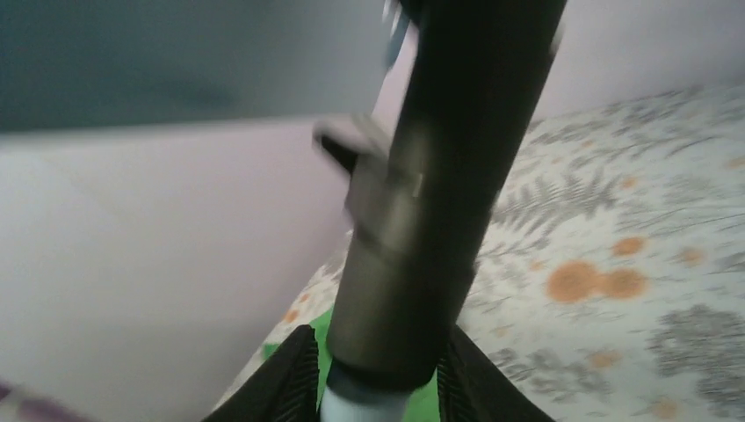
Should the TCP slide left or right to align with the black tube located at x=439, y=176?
Right for the black tube located at x=439, y=176.
